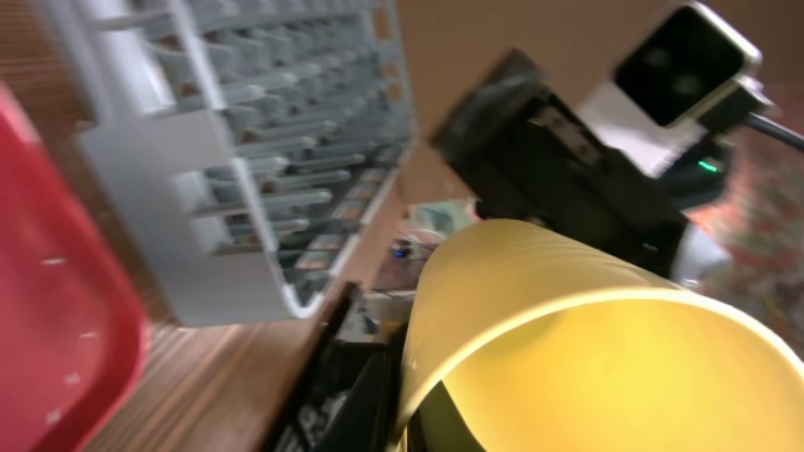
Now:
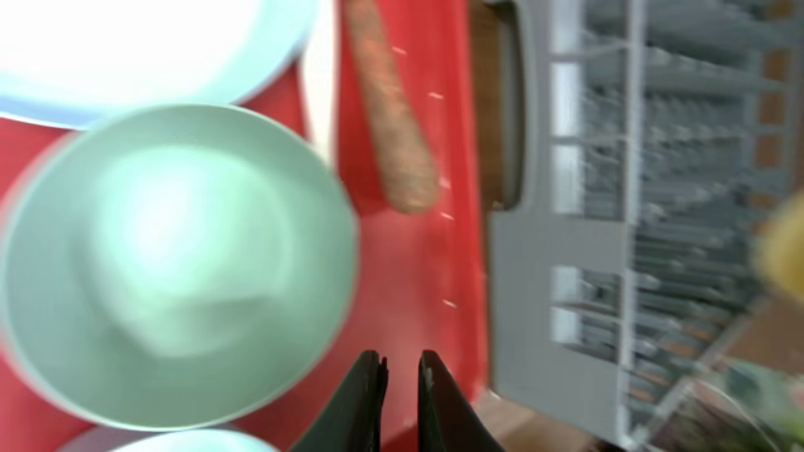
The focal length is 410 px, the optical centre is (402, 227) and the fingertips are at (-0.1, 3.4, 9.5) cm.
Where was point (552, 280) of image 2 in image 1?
[174, 192]
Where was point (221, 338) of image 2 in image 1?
out of view
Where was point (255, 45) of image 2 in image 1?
out of view
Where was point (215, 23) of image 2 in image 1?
out of view
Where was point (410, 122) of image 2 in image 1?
out of view
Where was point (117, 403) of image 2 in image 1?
out of view
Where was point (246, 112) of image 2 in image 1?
out of view
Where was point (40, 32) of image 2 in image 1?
out of view
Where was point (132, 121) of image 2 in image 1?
out of view
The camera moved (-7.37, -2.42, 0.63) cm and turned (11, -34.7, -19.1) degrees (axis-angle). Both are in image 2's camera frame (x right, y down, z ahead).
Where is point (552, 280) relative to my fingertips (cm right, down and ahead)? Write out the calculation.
In image 1: (174, 192)
Lens distortion: small
Corrected for the turn = (174, 192) rotated by (-11, 34.7, 19.1) degrees = (447, 247)
Parallax in x = 447 − 552 = -105 px
Pixels from centre = 447 − 402 = 45 px
Depth = (focal length × move right − pixels from centre × move ahead) / parallax = (410 × (-7.37) − 45 × 0.63) / (-105) = (-3021.7 − 28.35) / (-105) = -3050.05 / (-105) = 29.0 cm
Right of the camera = (x − centre x) × depth / focal length = (552 − 402) × 29.0 / 410 = 10.6 cm
Down from the camera = (y − centre y) × depth / focal length = (280 − 227) × 29.0 / 410 = 3.7 cm
Offset = (right, down, depth) − fingertips = (10.6, 3.7, 29.0) − (-0.1, 3.4, 9.5) = (10.7, 0.3, 19.5) cm
Would closing now pinch that exact spot? no
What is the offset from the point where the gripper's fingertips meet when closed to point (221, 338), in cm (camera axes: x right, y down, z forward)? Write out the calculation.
In image 1: out of view, so can't triangulate
Depth by eye ≈ 18.7 cm
Right of the camera = (x − centre x) × depth / focal length = (221 − 402) × 18.7 / 410 = -8.3 cm
Down from the camera = (y − centre y) × depth / focal length = (338 − 227) × 18.7 / 410 = 5.1 cm
Offset = (right, down, depth) − fingertips = (-8.3, 5.1, 18.7) − (-0.1, 3.4, 9.5) = (-8.2, 1.7, 9.2) cm
Would closing now pinch that exact spot? no
